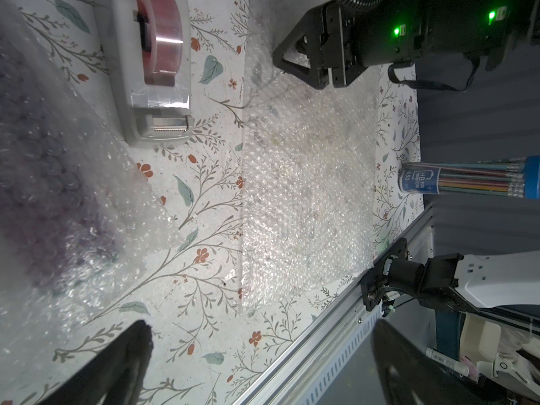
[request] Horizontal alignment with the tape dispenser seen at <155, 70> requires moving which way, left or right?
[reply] I'm going with left.
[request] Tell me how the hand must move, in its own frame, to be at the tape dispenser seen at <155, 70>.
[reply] The gripper should go 2.9 inches left, 3.7 inches up and 4.8 inches forward.
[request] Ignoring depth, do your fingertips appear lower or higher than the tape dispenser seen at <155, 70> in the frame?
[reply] In the frame, the fingertips appear lower than the tape dispenser seen at <155, 70>.
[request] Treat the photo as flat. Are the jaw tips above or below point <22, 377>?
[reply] In the photo, the jaw tips are above point <22, 377>.
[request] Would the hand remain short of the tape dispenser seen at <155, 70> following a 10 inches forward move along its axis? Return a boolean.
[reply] false
